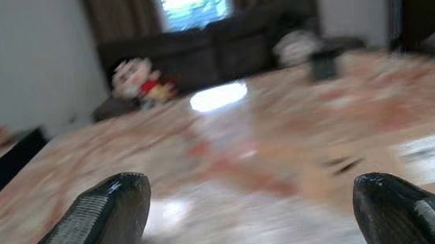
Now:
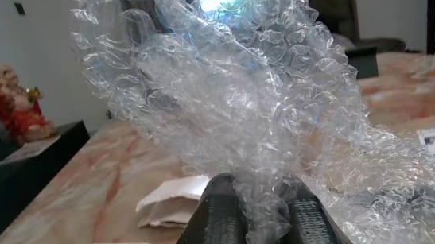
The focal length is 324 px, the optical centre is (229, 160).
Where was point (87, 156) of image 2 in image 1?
[30, 174]
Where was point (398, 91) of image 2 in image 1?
[360, 96]
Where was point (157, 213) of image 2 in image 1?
out of view
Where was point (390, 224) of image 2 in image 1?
out of view
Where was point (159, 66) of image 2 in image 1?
out of view
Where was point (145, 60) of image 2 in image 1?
out of view
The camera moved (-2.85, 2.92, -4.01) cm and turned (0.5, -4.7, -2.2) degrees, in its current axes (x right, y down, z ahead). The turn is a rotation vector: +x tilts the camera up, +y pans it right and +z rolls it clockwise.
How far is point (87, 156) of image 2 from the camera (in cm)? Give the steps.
Same point in image 1: (30, 174)
Lens distortion: small
With the camera's turn undone = (30, 174) rotated by (-0.5, 4.7, 2.2) degrees = (64, 169)
Disparity in x = 64 - 87 = -23 px
Pixels from centre = 64 - 229 = -165 px
Depth = (focal length × move right - pixels from centre × move ahead) / disparity = (324 × (-2.85) - (-165) × (-4.01)) / (-23) = (-923.4 - 661.65) / (-23) = -1585.05 / (-23) = 68.9 cm
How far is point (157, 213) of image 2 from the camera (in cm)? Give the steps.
Same point in image 1: out of view, so can't triangulate
Depth by eye ≈ 35.3 cm
